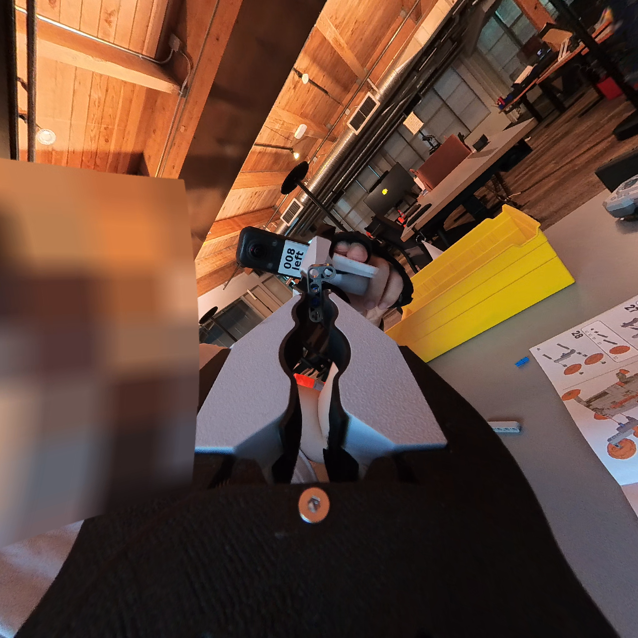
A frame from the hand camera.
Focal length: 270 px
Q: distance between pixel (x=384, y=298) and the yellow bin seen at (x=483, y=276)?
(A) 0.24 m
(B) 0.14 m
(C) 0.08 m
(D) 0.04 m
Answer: (A)
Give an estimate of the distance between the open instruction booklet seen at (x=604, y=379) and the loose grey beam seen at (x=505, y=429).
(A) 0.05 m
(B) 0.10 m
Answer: (B)
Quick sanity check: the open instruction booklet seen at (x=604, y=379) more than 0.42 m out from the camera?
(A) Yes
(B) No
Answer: (B)
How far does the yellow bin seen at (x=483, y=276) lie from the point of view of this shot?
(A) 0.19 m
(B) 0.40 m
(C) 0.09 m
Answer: (B)
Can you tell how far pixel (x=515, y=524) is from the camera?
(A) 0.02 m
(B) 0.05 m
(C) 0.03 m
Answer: (B)
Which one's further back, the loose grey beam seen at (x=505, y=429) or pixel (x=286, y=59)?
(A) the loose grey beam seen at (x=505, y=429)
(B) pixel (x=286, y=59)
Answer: (B)
